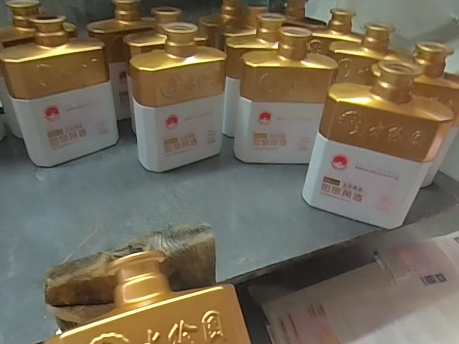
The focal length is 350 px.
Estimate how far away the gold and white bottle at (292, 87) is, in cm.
43.9
